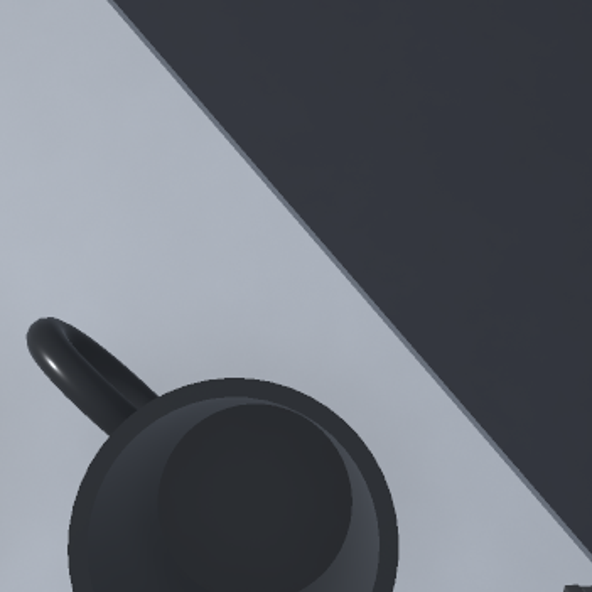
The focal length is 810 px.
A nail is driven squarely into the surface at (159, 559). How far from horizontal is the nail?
3°
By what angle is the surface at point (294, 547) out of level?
0°
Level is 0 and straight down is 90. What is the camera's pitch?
83°
